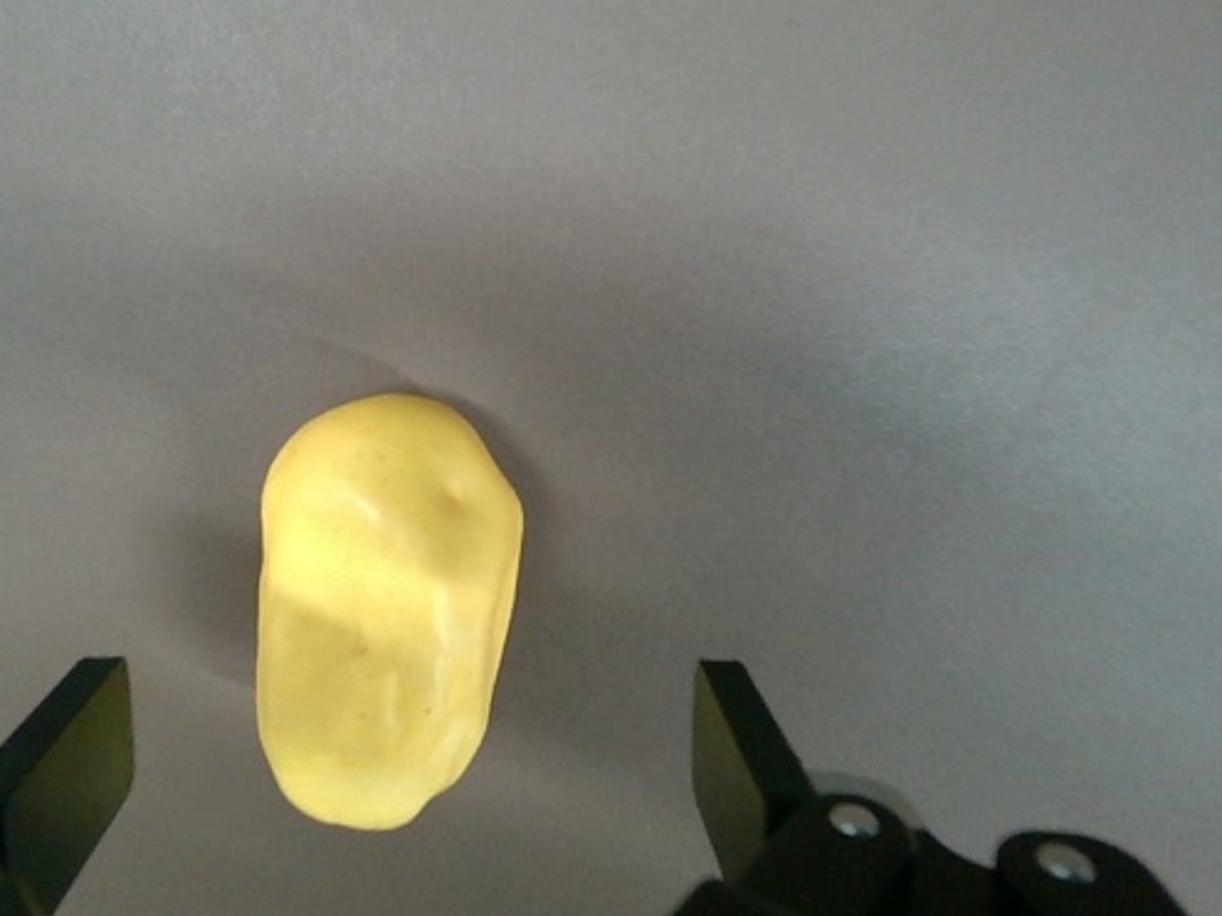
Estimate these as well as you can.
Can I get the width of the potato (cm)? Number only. 4.7
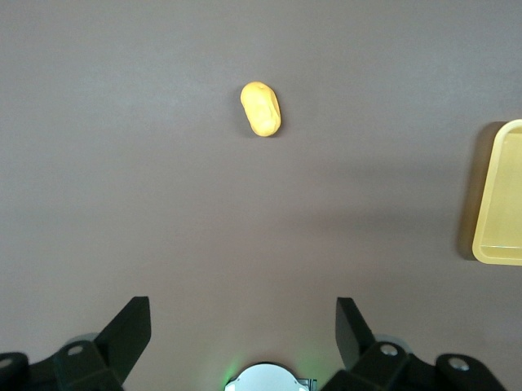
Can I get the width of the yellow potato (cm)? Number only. 5.6
